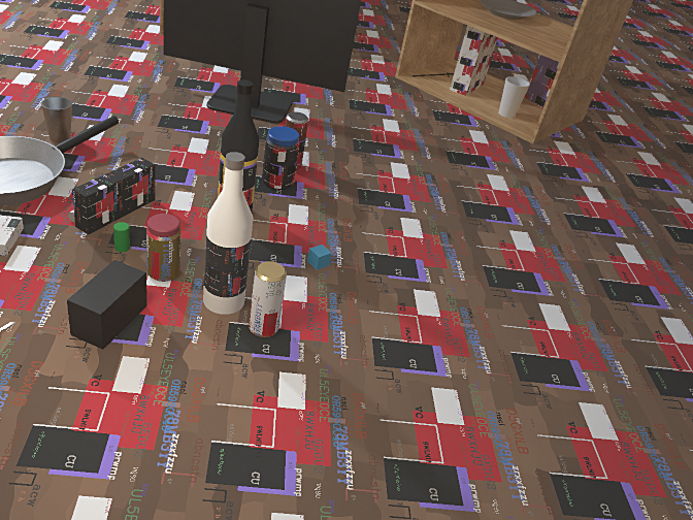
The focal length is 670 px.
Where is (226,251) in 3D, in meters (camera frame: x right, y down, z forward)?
(-0.201, -0.015, 1.111)

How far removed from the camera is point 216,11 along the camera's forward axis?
175.3 centimetres

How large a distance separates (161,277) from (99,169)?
0.428 m

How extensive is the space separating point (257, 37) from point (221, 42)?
11.6 centimetres

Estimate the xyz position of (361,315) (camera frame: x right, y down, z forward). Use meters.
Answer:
(0.027, 0.103, 1.260)

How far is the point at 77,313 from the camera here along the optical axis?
3.451ft

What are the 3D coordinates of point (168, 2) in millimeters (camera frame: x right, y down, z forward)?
(-472, -683, 1755)

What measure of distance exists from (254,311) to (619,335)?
0.720 m

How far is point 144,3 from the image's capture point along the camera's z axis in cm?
243.0

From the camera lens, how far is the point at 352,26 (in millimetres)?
1728

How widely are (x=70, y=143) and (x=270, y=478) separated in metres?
0.938

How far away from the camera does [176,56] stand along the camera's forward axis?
183.9 centimetres

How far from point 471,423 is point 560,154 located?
1114mm

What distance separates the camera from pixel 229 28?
5.818 feet

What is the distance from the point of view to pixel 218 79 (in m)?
1.997

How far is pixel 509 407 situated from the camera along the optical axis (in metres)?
1.141

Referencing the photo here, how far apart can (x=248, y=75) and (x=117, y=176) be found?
62.3cm

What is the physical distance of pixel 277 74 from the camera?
6.004 feet
